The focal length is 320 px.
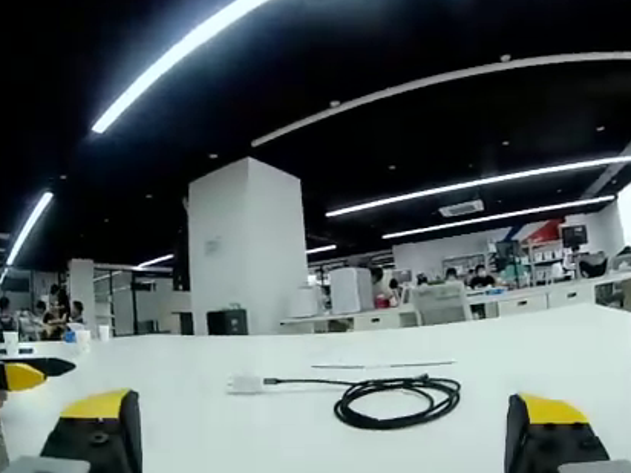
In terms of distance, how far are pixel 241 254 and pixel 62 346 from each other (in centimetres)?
238.0

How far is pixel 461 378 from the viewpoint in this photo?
15.94 inches

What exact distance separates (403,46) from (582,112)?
2603 mm

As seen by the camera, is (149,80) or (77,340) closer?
(77,340)

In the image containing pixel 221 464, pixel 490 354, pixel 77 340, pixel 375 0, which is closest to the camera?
pixel 221 464

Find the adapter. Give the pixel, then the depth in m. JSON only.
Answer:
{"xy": [245, 383], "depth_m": 0.461}

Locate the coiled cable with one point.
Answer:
(394, 398)

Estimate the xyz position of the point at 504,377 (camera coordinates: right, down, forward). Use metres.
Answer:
(0.260, 0.190, 0.359)

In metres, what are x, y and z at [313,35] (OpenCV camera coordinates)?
(-0.026, -1.561, 2.165)

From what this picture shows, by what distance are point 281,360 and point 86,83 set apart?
287.4 centimetres

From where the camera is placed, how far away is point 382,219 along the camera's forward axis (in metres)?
5.40

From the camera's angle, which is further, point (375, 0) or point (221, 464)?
point (375, 0)

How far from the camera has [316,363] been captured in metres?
0.69

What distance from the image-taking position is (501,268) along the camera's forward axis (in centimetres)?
517.2

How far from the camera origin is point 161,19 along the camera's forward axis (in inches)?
67.99

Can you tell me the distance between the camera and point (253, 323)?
10.624 ft

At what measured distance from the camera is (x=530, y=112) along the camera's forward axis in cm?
300.2

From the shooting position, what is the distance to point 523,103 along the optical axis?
2861mm

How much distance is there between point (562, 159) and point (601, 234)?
2.09 metres
